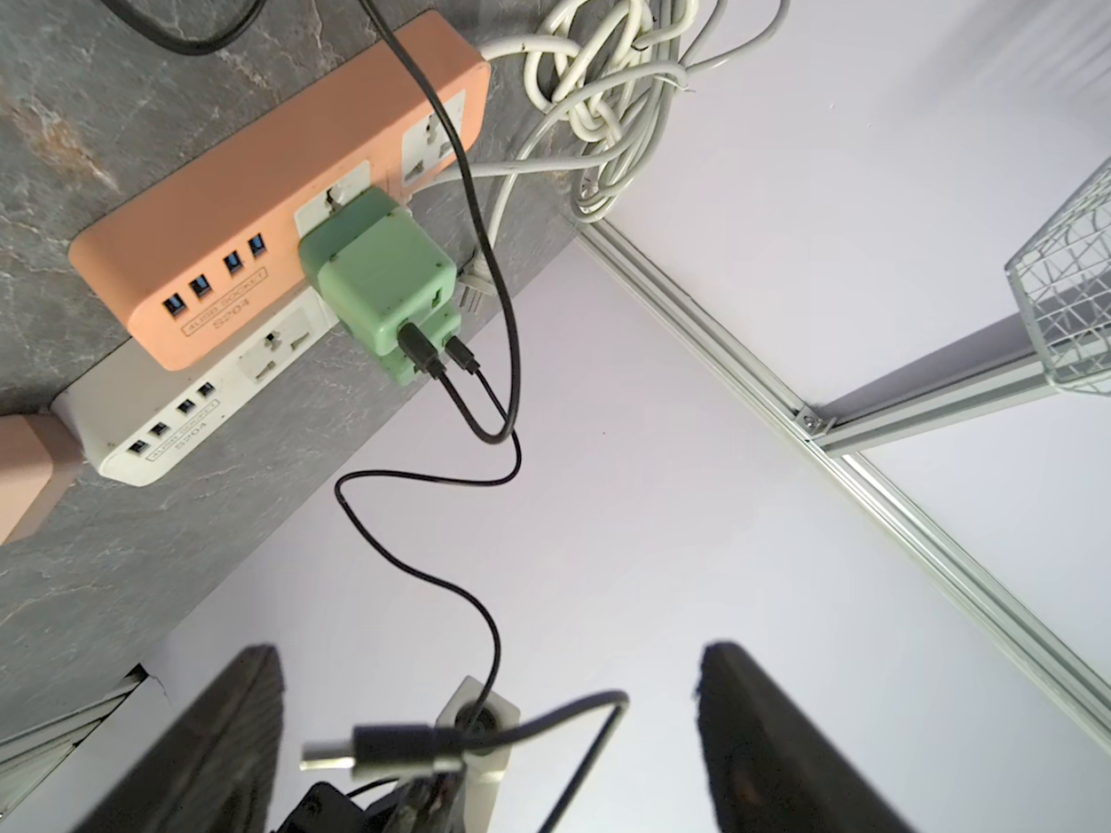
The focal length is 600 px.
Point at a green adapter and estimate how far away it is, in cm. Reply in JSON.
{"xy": [377, 267], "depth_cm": 21.7}
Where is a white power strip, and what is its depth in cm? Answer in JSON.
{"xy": [141, 412], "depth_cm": 22.9}
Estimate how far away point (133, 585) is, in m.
0.42
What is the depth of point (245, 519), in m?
0.52
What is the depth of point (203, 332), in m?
0.21
